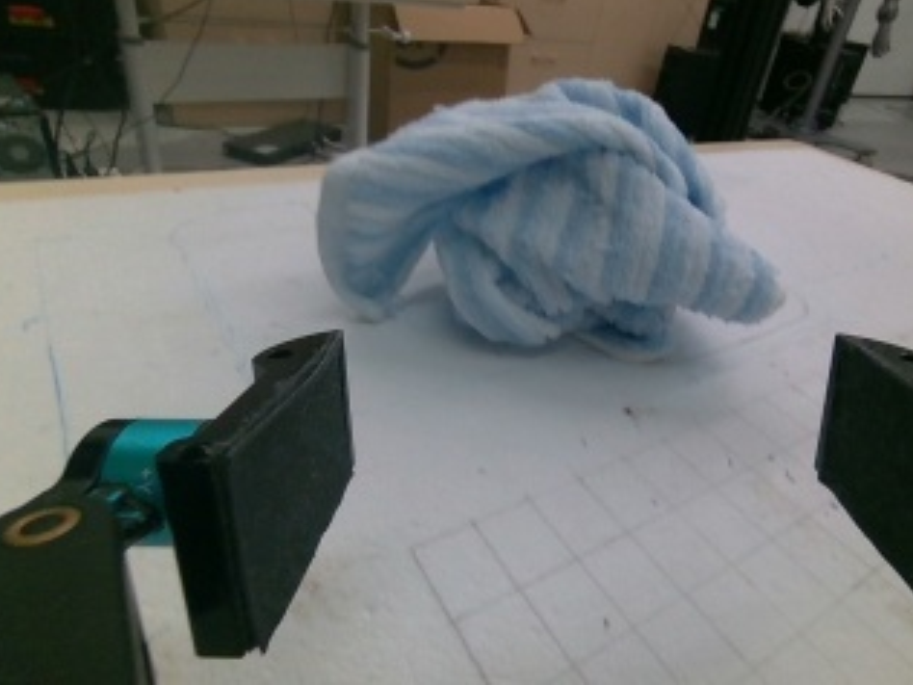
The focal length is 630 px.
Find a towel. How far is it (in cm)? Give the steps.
Position in the image: (544, 221)
Edge pixels: (322, 191), (727, 228)
Size in the image = sqrt((727 - 322)^2 + (228 - 191)^2) = 407 px
Physical size: about 15.0 cm
Depth = focal length * physical size / size in the image = 630 * 15.0 / 407 = 23.2 cm
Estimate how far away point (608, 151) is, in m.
0.219
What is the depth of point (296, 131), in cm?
218.4
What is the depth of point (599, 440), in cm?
21.8
